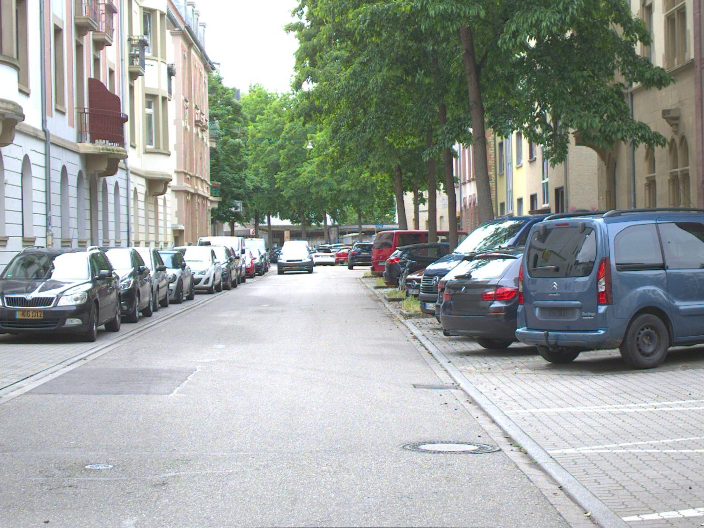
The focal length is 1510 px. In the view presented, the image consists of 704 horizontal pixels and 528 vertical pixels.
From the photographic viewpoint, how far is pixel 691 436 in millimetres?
12078

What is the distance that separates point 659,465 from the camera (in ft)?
34.7

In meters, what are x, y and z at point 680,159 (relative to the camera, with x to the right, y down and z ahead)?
(7.81, -2.48, 35.76)

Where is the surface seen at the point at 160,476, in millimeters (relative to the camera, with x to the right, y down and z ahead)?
(-1296, 1434, 10241)

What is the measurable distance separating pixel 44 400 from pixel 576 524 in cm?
824

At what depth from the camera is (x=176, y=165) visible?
58.3 meters

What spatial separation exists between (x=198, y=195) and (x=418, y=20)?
127 feet

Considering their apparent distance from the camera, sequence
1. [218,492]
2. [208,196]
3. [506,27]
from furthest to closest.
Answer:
[208,196], [506,27], [218,492]

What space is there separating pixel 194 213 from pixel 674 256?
186ft

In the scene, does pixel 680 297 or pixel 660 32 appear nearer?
pixel 680 297

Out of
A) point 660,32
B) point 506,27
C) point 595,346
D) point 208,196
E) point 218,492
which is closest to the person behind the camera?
point 218,492

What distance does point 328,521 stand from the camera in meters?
8.62

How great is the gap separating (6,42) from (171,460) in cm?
1950

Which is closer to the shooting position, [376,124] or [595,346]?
[595,346]

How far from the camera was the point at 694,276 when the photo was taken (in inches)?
688

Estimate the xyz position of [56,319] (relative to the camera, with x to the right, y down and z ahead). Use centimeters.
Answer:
(-446, 84, 2281)

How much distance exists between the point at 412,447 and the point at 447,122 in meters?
30.2

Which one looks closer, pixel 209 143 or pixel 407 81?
pixel 407 81

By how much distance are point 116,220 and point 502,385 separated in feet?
103

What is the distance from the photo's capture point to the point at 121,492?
9484 millimetres

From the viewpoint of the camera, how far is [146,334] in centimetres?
2632

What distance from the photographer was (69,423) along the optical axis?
13.4 meters

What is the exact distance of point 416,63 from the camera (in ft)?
121
